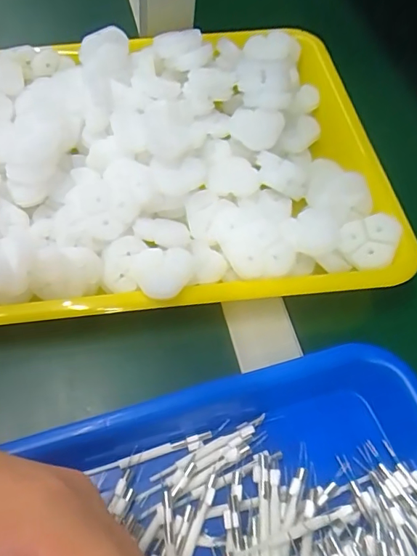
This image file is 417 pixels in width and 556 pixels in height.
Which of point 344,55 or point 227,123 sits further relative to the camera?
point 344,55

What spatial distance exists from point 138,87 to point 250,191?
0.11 meters

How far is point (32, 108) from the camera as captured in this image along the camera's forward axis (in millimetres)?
319

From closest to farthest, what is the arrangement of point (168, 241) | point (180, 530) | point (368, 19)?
point (180, 530)
point (168, 241)
point (368, 19)

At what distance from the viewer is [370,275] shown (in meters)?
0.30

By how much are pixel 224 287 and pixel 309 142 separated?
15.2 cm

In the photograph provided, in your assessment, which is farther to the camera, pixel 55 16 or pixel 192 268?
pixel 55 16

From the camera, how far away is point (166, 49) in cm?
35.8

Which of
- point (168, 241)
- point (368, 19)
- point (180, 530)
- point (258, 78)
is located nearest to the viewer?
point (180, 530)

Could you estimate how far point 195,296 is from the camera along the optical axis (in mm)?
271

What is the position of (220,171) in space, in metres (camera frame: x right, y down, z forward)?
(0.006, -0.072, 0.327)

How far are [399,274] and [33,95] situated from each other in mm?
276

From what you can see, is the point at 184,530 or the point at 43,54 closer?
the point at 184,530

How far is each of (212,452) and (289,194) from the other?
17.9 centimetres

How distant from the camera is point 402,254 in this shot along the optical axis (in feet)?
1.00

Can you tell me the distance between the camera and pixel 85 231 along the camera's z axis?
285mm

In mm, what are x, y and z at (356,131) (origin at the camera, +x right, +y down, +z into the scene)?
(97, -98, 338)

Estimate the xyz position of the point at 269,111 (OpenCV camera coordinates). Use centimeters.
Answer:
(3.9, -11.3, 33.4)

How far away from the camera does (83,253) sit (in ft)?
0.90

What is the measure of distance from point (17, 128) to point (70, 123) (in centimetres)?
3.7

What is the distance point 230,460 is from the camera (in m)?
0.25

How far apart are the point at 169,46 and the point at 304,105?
0.12 meters

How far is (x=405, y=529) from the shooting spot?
0.760ft
